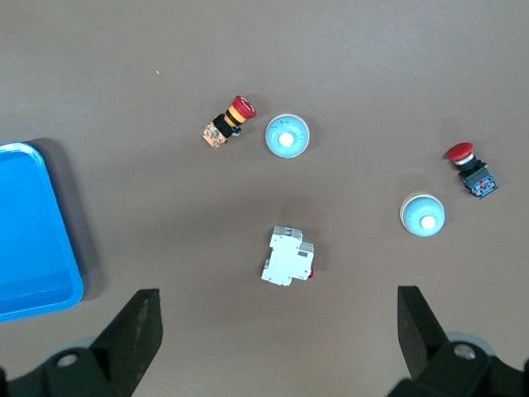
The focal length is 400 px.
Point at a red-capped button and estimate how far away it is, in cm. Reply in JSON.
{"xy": [461, 151], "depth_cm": 56.2}
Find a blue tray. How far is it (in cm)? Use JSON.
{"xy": [24, 269], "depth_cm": 63.2}
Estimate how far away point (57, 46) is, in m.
0.58
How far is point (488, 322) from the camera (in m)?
0.64
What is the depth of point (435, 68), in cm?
57.3
